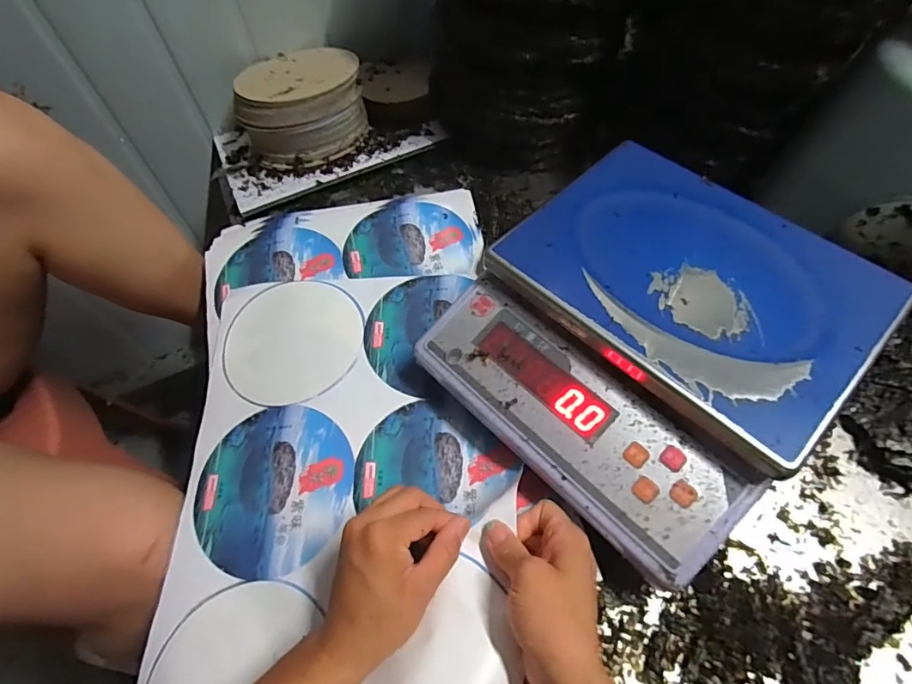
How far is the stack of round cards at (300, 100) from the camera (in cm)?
64.2
